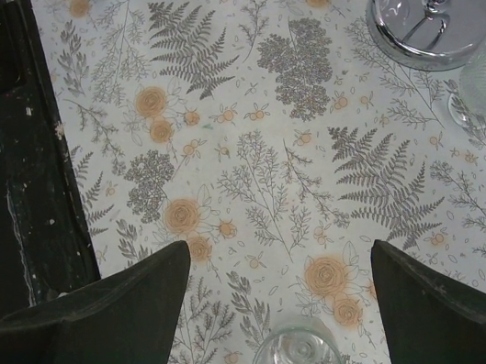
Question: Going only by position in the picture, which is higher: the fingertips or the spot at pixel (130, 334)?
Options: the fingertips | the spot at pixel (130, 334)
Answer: the fingertips

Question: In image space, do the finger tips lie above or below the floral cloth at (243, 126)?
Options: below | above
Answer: below

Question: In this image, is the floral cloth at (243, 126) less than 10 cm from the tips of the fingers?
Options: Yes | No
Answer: No

